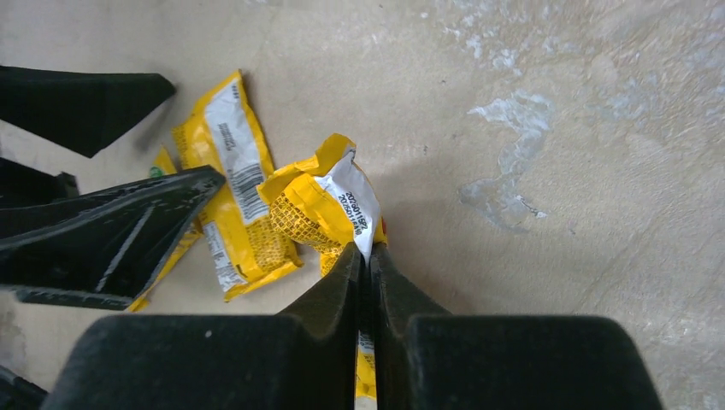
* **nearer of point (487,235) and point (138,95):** point (487,235)
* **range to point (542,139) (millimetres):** 152
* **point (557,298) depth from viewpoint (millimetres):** 158
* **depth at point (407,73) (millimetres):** 174
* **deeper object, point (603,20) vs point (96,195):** point (96,195)
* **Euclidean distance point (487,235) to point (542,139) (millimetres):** 47
